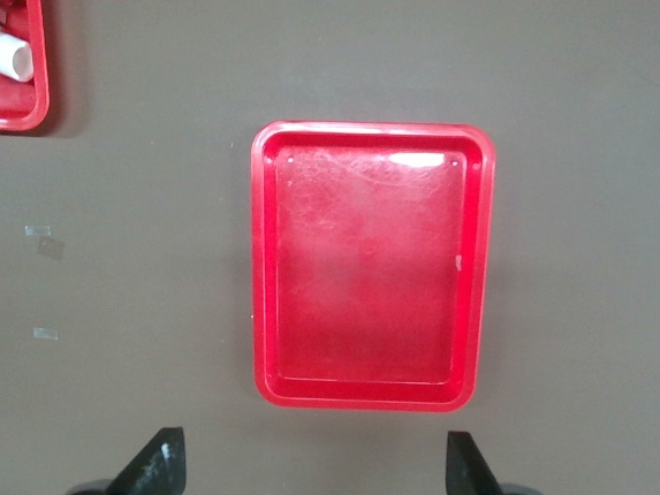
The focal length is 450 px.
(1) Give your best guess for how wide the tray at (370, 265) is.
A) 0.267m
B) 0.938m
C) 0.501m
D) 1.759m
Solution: A)
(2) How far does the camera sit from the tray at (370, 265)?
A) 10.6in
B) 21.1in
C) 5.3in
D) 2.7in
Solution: B)
